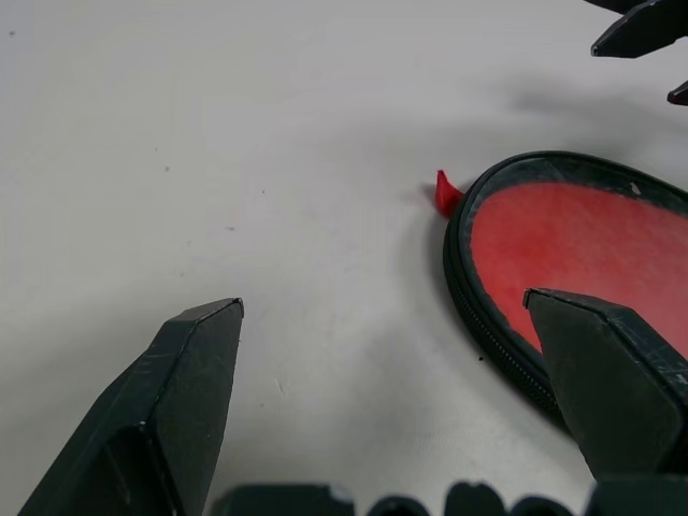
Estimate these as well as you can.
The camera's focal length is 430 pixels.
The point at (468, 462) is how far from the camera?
Estimated at 13.4 cm.
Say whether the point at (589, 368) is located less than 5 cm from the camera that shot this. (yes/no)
No
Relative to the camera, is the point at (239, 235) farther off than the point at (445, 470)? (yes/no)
Yes
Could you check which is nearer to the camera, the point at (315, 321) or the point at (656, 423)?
The point at (656, 423) is the nearer one.
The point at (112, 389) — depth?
6.5 cm, roughly.
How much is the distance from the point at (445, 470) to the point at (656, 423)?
It's about 8.2 cm.
